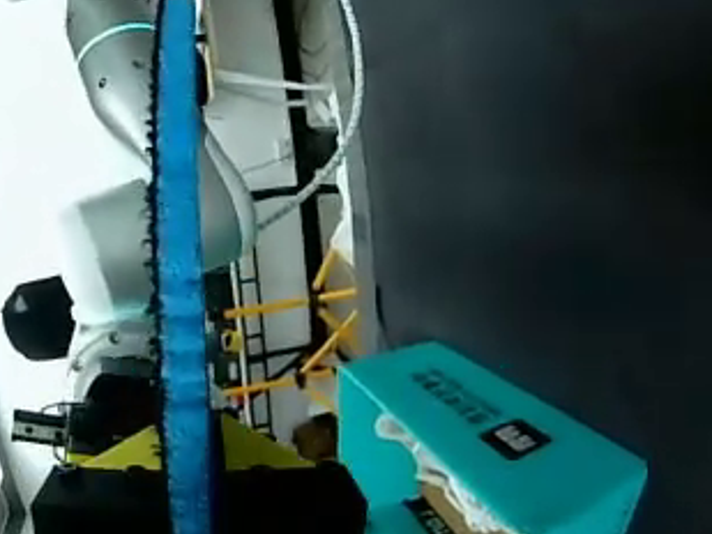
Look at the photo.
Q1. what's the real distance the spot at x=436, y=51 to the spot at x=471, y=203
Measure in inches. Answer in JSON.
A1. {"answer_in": 7.6}

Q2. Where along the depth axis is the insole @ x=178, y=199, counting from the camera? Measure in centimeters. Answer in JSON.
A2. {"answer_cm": 6.7}

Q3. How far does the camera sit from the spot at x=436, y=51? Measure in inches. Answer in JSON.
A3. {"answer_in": 22.5}

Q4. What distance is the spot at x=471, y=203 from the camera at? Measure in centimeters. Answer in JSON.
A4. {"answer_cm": 58.7}

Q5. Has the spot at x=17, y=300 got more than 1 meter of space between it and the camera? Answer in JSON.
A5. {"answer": true}

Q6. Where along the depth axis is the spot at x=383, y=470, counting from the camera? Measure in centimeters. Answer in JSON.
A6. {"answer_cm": 72.0}

